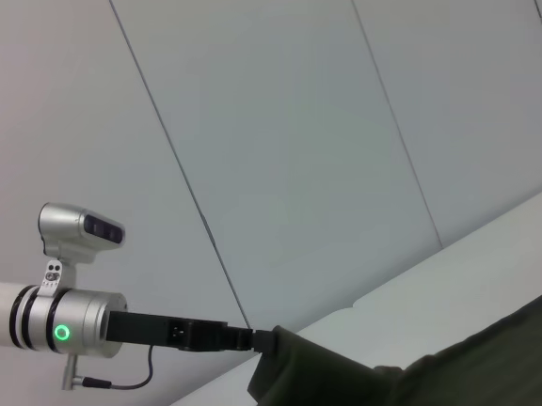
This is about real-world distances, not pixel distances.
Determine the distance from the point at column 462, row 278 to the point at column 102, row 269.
51.6 centimeters.

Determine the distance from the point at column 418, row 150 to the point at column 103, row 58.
54.3 centimeters.

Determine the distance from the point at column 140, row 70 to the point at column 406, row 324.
51.6 centimeters.

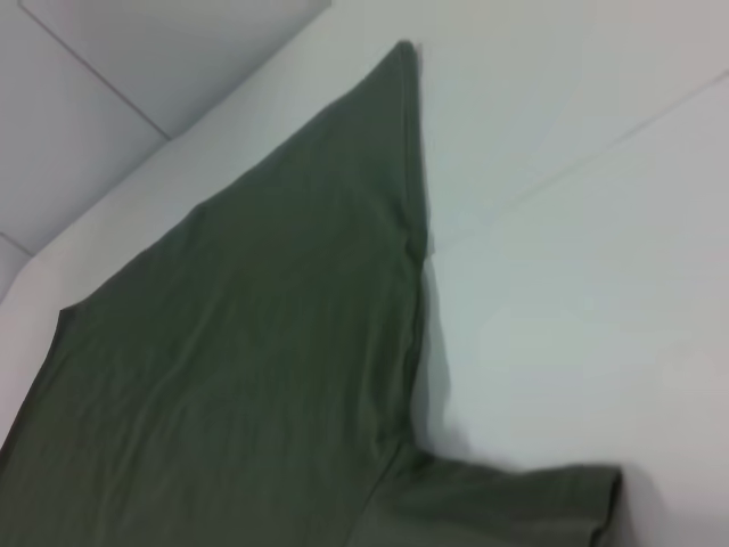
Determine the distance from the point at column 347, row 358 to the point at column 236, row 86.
67.0 centimeters.

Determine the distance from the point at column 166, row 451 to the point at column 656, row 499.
33.1 centimeters.

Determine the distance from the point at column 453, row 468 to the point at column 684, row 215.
14.9 centimeters.

